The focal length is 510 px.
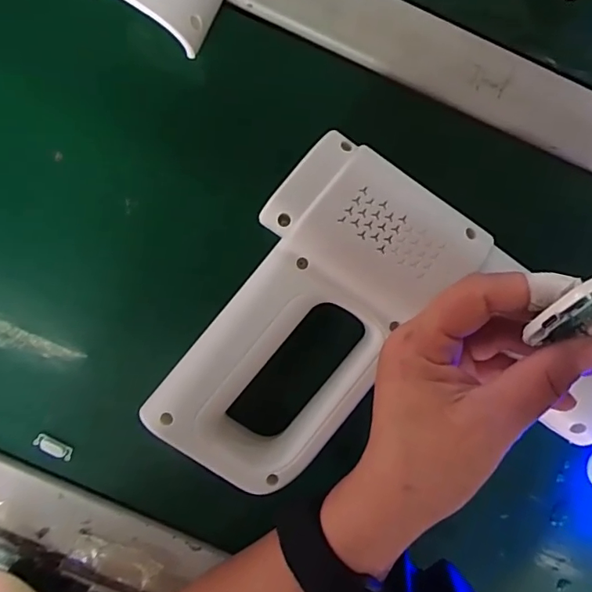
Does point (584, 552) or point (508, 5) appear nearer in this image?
point (584, 552)

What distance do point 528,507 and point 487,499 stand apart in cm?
2.7

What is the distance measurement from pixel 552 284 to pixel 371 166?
100 mm

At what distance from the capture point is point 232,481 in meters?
0.262

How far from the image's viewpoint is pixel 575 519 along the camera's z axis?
0.322m

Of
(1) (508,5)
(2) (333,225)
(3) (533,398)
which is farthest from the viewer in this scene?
(1) (508,5)

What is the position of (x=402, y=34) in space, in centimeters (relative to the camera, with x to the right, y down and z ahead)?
(6.3, -15.4, 30.2)

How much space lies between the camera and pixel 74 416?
31.9 centimetres

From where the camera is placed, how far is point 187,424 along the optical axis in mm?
259

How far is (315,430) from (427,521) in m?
0.072

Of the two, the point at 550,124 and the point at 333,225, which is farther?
the point at 550,124

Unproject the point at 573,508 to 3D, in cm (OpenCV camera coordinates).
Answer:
(17.4, 13.3, 32.2)

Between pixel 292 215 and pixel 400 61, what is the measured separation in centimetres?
12.6

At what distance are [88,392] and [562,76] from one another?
346 mm

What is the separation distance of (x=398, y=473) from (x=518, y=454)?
0.148m

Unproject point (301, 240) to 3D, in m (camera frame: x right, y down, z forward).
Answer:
(0.003, -0.028, 0.258)

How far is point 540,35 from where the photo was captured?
1.179ft

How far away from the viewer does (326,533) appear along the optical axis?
0.235m

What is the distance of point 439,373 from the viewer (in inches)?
8.27

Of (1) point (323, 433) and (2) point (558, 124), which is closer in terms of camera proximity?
(1) point (323, 433)

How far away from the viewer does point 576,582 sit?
1.055ft

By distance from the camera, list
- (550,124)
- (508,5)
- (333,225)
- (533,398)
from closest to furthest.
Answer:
1. (533,398)
2. (333,225)
3. (550,124)
4. (508,5)

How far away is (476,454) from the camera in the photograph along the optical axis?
202 mm
